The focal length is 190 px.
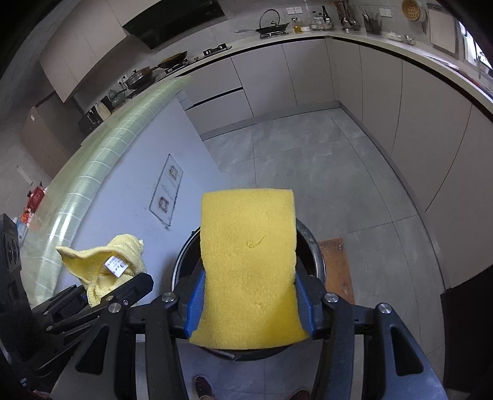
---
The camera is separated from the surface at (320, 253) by 0.24m.
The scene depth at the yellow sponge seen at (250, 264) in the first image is 0.10m.
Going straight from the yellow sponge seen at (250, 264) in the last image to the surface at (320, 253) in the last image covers 0.18m.
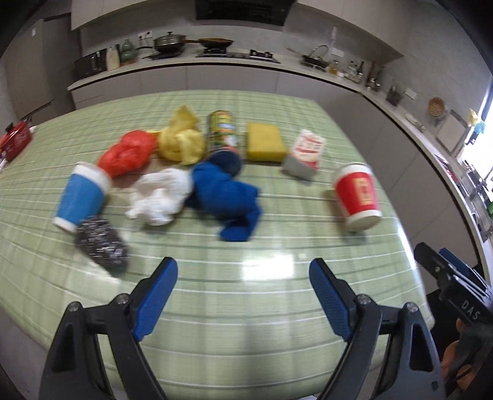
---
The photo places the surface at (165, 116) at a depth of 0.38m.
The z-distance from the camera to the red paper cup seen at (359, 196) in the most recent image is 0.21m.
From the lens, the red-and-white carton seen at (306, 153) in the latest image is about 0.29m away.
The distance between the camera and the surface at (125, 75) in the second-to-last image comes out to 1.47m.
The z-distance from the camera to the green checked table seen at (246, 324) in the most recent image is 0.15m.
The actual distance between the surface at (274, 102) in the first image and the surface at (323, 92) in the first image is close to 0.49m.
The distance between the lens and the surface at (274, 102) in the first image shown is 1.55m.
